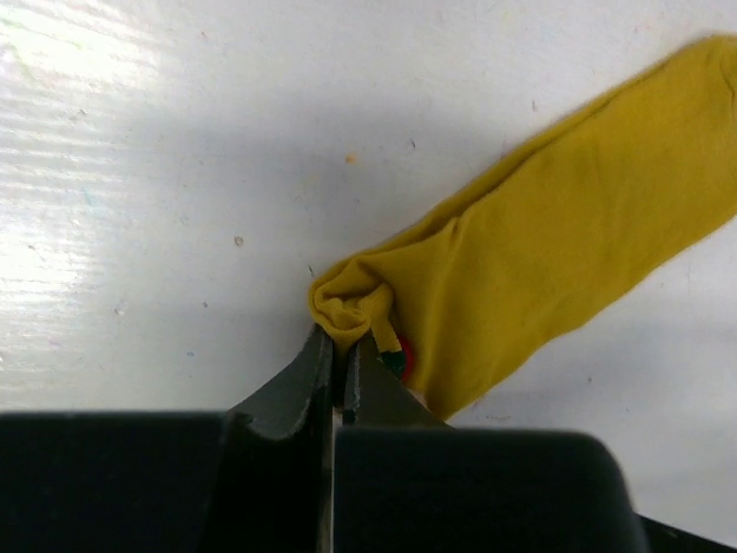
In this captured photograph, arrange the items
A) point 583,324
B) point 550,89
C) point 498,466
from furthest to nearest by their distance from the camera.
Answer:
point 583,324
point 550,89
point 498,466

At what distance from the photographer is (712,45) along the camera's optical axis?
18.1cm

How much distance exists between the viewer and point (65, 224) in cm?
12.5

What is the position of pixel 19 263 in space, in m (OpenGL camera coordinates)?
(-0.095, 0.004, -0.124)

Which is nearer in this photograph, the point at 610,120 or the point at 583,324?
the point at 610,120

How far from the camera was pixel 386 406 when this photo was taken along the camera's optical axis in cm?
8.2

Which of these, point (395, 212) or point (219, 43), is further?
point (395, 212)

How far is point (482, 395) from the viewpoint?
19.8cm

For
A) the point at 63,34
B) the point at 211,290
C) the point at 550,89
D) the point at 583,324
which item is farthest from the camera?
the point at 583,324

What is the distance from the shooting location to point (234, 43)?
126mm

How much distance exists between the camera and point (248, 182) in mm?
138

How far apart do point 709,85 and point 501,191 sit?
0.103 metres

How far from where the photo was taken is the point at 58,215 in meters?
0.123

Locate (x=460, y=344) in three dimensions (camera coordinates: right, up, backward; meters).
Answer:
(0.034, -0.025, -0.171)

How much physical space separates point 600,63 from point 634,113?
0.024 metres

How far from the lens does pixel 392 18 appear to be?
0.454ft

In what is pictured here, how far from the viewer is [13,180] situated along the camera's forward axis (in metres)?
0.118

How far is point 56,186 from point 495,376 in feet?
0.531

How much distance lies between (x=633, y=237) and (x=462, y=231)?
3.34 inches

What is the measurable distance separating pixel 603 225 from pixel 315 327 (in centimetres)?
12.2

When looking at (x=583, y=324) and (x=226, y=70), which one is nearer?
(x=226, y=70)

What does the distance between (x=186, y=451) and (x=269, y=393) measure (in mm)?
58

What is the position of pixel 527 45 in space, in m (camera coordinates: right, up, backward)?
(0.054, 0.079, -0.156)
